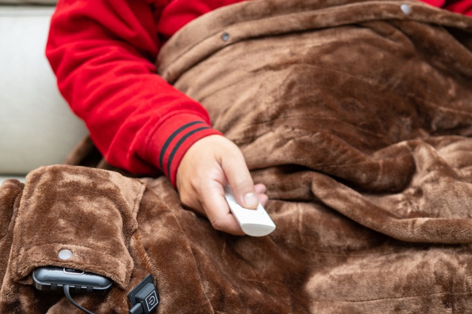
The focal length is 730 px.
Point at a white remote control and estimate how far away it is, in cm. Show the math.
Pixel: (250, 217)
Edge pixels: (224, 189), (270, 233)
Size in the image = √((270 - 224)² + (233 - 189)²) = 64 px
Real size ≈ 7.4 cm
Distance = focal length · real size / size in the image = 730 · 7.4 / 64 = 84.4 cm
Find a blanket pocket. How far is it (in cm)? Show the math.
Pixel: (76, 222)
Edge pixels: (14, 232), (137, 211)
Size in the image = √((137 - 14)² + (232 - 211)²) = 125 px
Real size ≈ 13.3 cm
Distance = focal length · real size / size in the image = 730 · 13.3 / 125 = 77.7 cm
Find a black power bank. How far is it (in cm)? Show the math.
Pixel: (70, 279)
Edge pixels: (33, 276), (111, 285)
Size in the image = √((111 - 33)² + (285 - 276)²) = 79 px
Real size ≈ 7.9 cm
Distance = focal length · real size / size in the image = 730 · 7.9 / 79 = 73.0 cm
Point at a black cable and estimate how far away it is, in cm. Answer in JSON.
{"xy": [92, 313], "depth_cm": 73.6}
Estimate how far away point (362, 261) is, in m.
0.92
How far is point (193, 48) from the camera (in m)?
1.10
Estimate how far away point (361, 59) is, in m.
1.06
